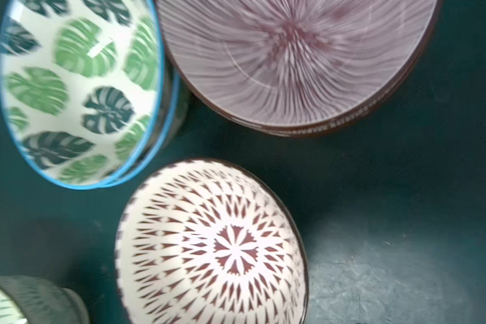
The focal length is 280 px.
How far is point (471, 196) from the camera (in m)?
0.161
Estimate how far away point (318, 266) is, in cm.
18.9
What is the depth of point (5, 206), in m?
0.278
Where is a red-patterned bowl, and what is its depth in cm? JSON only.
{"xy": [297, 25], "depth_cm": 15.3}
